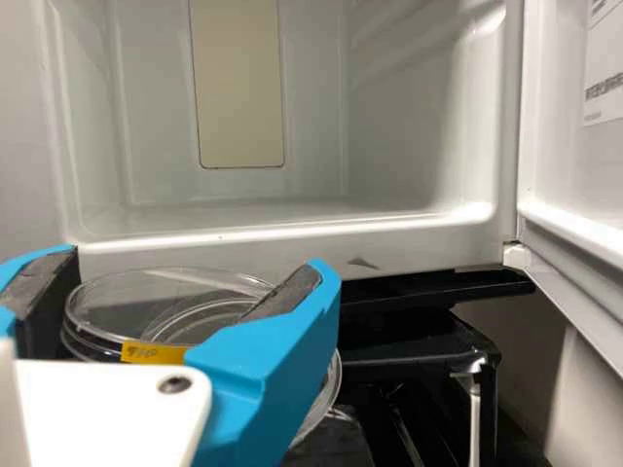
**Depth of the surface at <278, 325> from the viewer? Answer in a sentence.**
The surface at <278, 325> has a depth from the camera of 0.089 m.

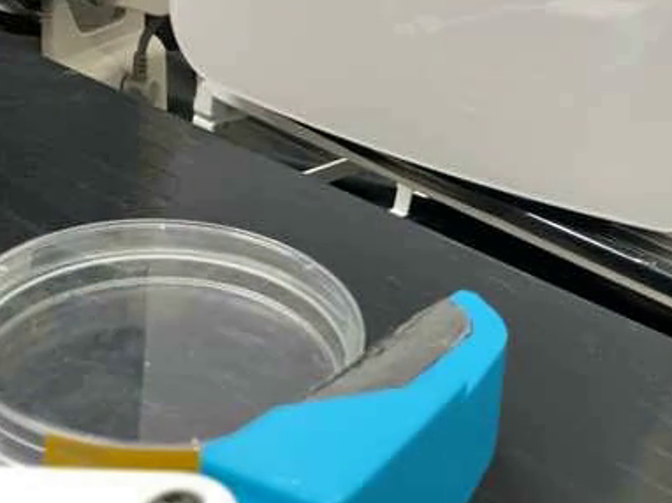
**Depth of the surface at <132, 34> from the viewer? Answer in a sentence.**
The surface at <132, 34> has a depth from the camera of 0.460 m.

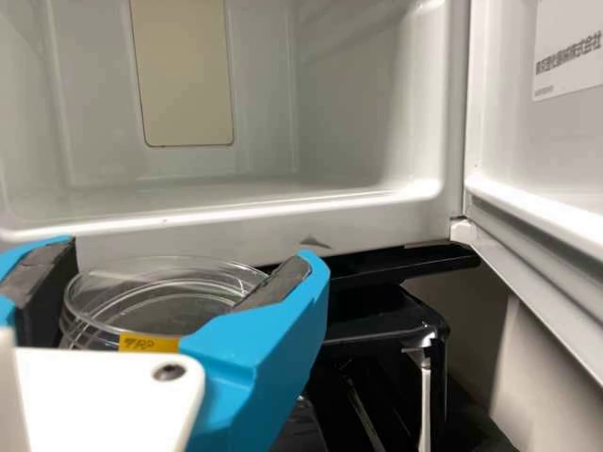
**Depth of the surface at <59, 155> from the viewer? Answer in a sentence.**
The surface at <59, 155> has a depth from the camera of 0.438 m.

